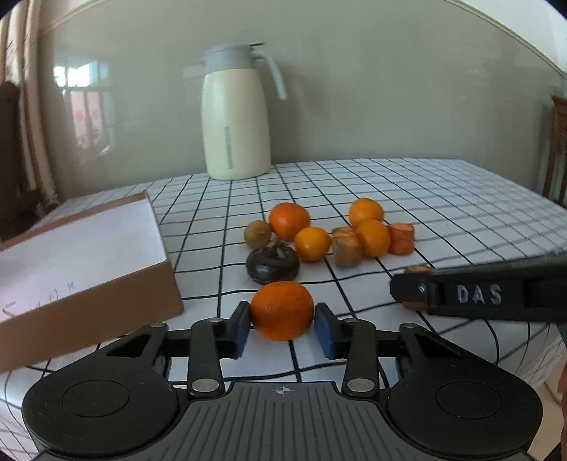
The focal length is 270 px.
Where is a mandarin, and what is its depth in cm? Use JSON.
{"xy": [282, 310], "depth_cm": 13.8}
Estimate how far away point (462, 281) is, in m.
0.083
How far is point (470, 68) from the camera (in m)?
0.533
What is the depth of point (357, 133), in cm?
61.0
